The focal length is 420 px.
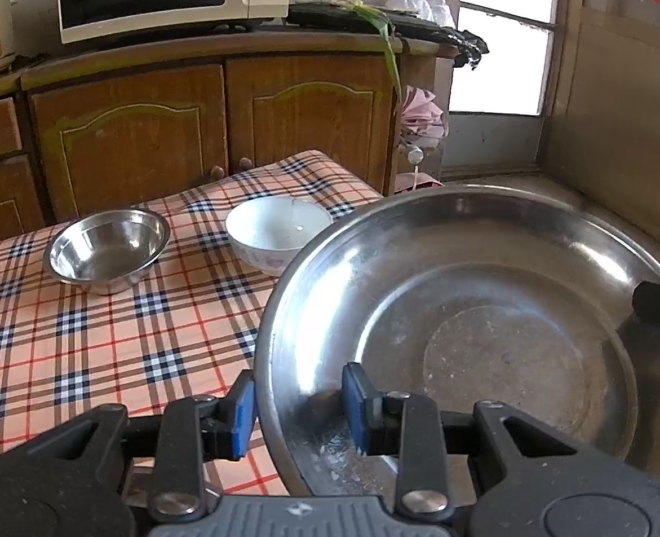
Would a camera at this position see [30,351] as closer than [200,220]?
Yes

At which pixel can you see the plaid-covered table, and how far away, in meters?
(80, 348), 0.384 meters

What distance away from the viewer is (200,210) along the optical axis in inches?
24.46

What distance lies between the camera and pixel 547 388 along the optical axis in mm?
170

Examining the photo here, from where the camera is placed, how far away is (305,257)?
181 millimetres

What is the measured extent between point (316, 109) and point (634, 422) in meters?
0.791

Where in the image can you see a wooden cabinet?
(136, 134)

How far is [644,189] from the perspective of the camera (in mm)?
1588

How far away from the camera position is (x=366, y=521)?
56mm

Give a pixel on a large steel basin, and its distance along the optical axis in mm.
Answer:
(503, 326), 190 mm

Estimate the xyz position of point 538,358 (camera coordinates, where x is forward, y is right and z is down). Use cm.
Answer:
(17.9, 9.9, 4.2)

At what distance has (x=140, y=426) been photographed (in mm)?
87

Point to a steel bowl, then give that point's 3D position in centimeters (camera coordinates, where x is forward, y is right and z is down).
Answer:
(108, 250), at (50.6, -29.4, -2.6)

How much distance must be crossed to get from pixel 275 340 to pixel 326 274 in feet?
0.151

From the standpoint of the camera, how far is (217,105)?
0.730m

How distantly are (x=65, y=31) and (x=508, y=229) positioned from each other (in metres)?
0.811

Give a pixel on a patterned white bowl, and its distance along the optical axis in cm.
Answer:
(277, 230), 54.6 cm

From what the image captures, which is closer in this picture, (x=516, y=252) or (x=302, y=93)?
(x=516, y=252)

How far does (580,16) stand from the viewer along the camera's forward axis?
155.7cm

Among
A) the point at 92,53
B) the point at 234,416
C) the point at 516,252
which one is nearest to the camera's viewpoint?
the point at 234,416

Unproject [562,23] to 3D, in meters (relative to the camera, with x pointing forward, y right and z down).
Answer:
(1.662, 1.221, -1.266)

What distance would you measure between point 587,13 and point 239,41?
1.883 metres
